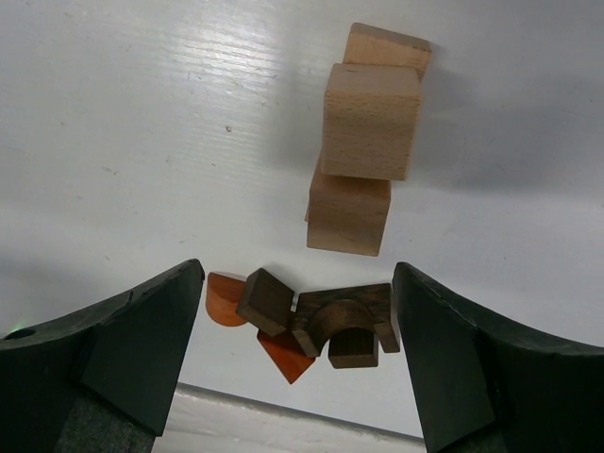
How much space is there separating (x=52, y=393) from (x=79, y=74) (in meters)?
0.152

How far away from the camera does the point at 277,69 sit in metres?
0.152

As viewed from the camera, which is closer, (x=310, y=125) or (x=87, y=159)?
(x=310, y=125)

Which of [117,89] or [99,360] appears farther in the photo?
[117,89]

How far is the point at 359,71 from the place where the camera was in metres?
0.127

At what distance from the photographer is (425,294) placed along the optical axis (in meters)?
0.108

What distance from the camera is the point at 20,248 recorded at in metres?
0.257

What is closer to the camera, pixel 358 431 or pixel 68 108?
pixel 68 108

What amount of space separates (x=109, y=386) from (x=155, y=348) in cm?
2.3

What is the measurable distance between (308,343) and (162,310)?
0.427ft

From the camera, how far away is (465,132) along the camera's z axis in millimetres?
157

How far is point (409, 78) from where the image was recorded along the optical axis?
121 mm

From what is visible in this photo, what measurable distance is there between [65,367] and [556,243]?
0.209m

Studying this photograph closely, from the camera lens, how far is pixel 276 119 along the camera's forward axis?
167 millimetres

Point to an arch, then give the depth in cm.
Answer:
(344, 321), 23.9 cm

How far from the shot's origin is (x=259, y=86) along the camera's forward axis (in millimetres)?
158

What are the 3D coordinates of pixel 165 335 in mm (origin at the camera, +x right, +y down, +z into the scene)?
(-45, 34, 115)

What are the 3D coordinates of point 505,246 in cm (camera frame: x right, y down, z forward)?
(10.2, 1.2, 19.3)
